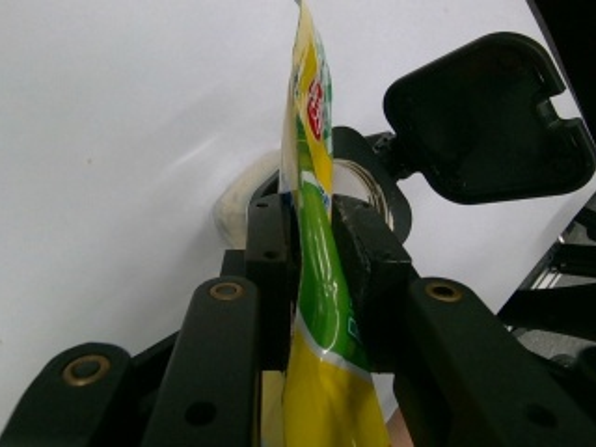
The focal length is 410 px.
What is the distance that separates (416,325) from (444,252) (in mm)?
290

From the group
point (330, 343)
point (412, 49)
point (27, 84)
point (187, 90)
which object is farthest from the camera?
point (412, 49)

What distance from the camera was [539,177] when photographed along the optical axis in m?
0.17

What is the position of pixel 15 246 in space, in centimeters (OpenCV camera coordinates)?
(-15.3, 1.3, 20.7)

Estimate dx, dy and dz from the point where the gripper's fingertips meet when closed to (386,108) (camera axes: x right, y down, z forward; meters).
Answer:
(0.041, -0.057, 0.087)

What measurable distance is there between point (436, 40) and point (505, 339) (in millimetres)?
324

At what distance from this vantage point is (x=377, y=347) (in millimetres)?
85

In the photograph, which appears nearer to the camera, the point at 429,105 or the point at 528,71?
the point at 528,71

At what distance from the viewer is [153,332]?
24.2 cm

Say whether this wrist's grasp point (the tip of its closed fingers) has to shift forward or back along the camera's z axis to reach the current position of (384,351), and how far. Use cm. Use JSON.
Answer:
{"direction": "back", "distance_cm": 2.7}

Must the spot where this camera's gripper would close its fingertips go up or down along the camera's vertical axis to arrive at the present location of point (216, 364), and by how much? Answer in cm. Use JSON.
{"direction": "down", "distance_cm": 1.8}

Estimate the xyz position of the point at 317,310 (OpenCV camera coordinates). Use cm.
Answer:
(0.4, 1.7, 8.0)

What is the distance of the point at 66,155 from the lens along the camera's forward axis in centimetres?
21.7

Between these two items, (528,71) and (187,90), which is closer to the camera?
(528,71)

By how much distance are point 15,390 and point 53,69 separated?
17.8 cm

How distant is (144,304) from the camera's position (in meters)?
0.24

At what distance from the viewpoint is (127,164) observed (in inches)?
9.14

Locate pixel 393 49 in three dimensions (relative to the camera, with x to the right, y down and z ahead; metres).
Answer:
(0.073, -0.133, 0.315)

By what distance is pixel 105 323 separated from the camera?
9.01 inches

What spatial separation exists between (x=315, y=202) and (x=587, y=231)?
1.59 m

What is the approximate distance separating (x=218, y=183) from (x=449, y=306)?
0.20 m

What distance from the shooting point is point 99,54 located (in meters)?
0.22

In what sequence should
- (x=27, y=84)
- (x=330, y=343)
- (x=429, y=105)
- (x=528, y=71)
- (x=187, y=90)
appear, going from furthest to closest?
(x=187, y=90) > (x=27, y=84) > (x=429, y=105) > (x=528, y=71) > (x=330, y=343)

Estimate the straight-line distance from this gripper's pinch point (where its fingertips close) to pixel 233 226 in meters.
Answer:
0.14

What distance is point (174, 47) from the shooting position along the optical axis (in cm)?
24.2

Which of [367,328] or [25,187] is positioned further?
[25,187]

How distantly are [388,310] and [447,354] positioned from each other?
0.02 metres
